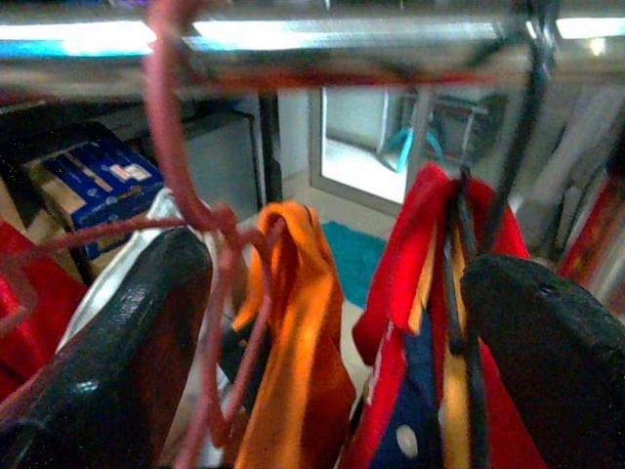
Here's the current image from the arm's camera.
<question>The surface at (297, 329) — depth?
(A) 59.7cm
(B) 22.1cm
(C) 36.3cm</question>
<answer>B</answer>
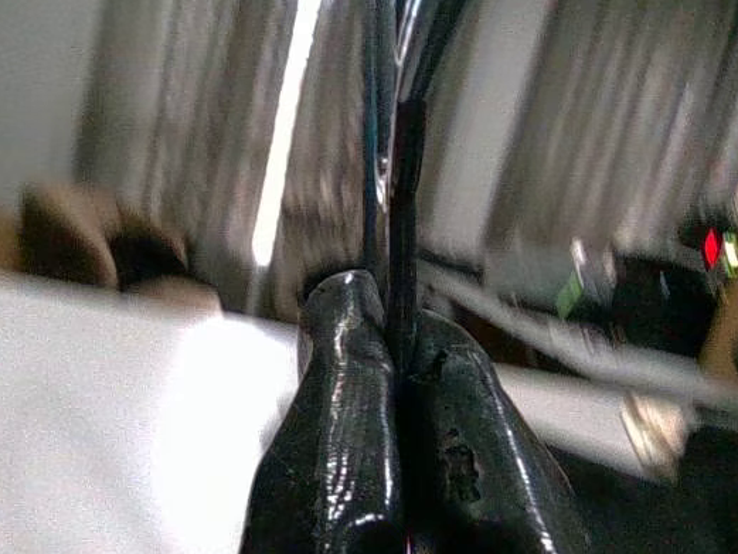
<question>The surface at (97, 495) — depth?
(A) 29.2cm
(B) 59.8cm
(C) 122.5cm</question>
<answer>A</answer>
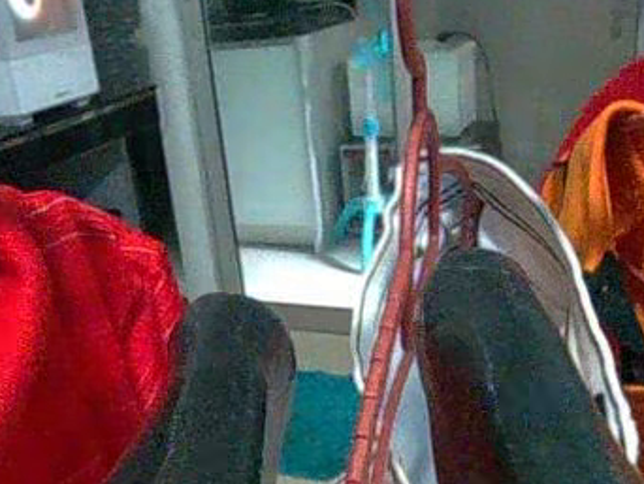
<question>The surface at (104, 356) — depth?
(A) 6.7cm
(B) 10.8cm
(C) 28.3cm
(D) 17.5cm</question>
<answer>C</answer>
